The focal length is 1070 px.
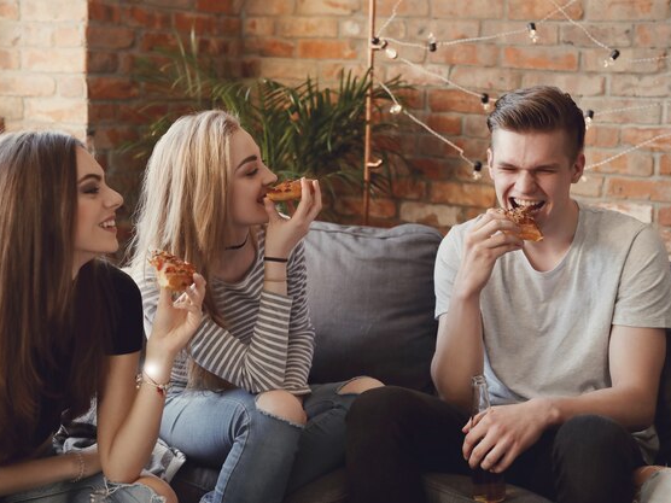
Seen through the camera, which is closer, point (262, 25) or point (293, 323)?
point (293, 323)

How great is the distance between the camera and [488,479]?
205 cm

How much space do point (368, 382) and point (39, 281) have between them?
863 mm

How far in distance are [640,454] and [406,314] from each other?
0.75 meters

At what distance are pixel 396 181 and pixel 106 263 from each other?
72.0 inches

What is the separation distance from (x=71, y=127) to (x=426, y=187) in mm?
1239

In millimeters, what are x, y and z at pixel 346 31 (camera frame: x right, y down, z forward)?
(42, -801, 3885)

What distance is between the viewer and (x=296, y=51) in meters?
4.00

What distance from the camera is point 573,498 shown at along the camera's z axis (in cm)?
194

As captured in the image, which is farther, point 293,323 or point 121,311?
point 293,323

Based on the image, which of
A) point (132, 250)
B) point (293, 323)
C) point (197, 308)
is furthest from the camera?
point (132, 250)

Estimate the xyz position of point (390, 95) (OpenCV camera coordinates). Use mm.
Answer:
(189, -535, 3663)

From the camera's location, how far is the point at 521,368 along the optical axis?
91.8 inches

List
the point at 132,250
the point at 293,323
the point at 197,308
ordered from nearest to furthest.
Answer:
the point at 197,308 < the point at 293,323 < the point at 132,250

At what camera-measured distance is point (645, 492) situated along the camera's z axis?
79.6 inches

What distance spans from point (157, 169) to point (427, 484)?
0.90 m

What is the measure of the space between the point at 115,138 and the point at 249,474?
1806 millimetres

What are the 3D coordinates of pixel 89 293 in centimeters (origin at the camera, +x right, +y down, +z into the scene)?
(-48, 8, 206)

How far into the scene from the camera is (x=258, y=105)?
401cm

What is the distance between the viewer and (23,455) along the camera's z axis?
79.5 inches

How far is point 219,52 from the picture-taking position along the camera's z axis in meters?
4.03

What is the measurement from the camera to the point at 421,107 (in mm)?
3737

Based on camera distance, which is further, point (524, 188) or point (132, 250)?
point (132, 250)
